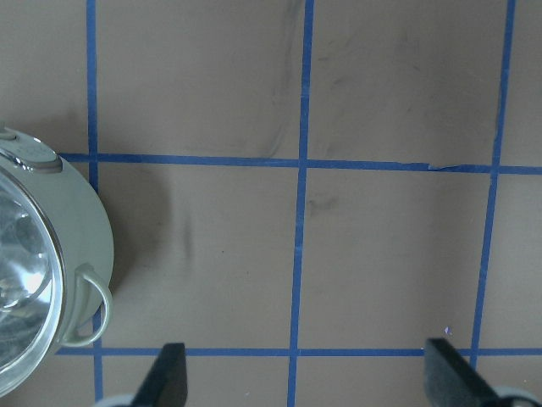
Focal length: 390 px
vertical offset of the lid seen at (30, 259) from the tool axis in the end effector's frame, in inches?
Down by 1.1 in.
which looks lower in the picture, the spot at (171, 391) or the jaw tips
The spot at (171, 391).
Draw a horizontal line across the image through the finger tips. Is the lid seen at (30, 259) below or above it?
Above.
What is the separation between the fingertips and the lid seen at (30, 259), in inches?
15.2 in.
